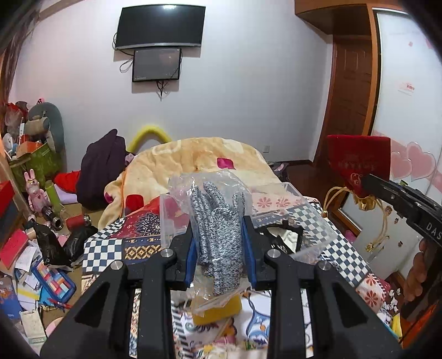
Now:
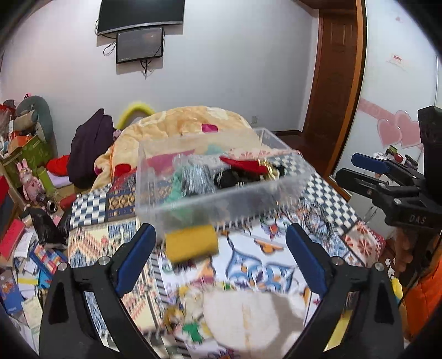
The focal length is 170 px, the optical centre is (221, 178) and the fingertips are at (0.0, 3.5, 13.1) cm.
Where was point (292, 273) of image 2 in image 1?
[305, 329]
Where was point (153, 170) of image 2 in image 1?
[172, 222]
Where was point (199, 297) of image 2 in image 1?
[223, 354]
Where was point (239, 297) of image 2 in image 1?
[260, 355]
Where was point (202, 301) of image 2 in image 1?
[226, 358]
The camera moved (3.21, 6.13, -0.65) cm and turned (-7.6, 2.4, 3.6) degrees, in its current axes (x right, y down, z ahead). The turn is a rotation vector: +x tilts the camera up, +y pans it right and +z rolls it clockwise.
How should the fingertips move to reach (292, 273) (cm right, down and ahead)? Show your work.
In image 1: (305, 329)
Lens distortion: too large to triangulate
Depth by eye ≈ 18.3 cm
Right of the camera ≈ 9.3 cm
Down from the camera ≈ 12.5 cm
Offset = (right, down, depth) − fingertips = (9.3, 12.5, 18.3) − (0.0, 3.5, 13.1) = (9.3, 9.0, 5.2) cm
Between the fingers? no
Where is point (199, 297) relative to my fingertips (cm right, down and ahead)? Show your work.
In image 1: (223, 354)
Lens distortion: too large to triangulate
Depth by eye ≈ 14.6 cm
Right of the camera ≈ -2.3 cm
Down from the camera ≈ 12.5 cm
Offset = (right, down, depth) − fingertips = (-2.3, 12.5, 14.6) − (0.0, 3.5, 13.1) = (-2.3, 9.0, 1.5) cm
Between the fingers? no
